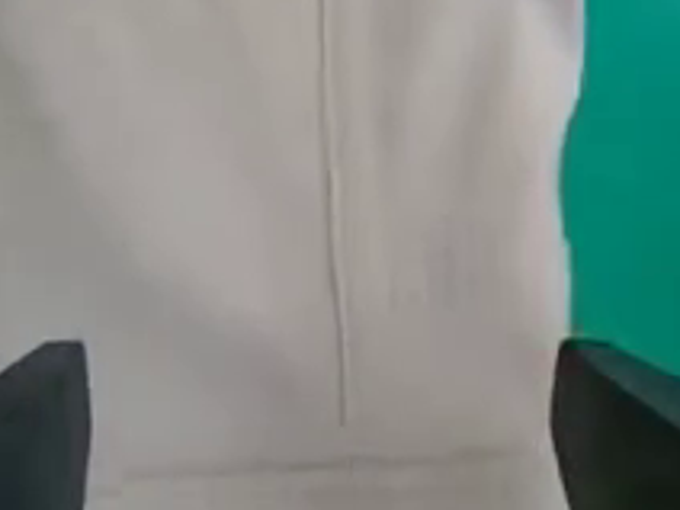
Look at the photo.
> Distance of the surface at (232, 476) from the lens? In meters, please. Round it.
0.15 m
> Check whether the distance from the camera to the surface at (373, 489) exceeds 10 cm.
yep
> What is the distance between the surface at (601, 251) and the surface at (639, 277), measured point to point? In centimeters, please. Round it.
1 cm
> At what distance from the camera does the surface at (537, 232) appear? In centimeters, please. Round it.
18 cm
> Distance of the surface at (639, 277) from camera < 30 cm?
yep
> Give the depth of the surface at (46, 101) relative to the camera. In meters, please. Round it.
0.14 m
